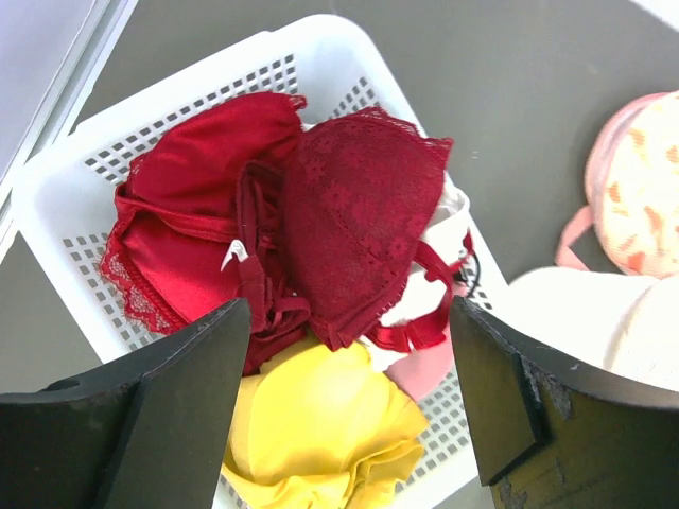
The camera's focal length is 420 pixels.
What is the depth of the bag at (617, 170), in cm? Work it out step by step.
Real size ≈ 15.8 cm
Edge pixels: (617, 112), (617, 266)
Apparent size = 266 - 112 = 154 px
Depth = focal length · real size / apparent size = 420 · 15.8 / 154 = 43.1 cm
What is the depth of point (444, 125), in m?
0.413
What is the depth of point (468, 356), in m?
0.124
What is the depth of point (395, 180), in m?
0.237
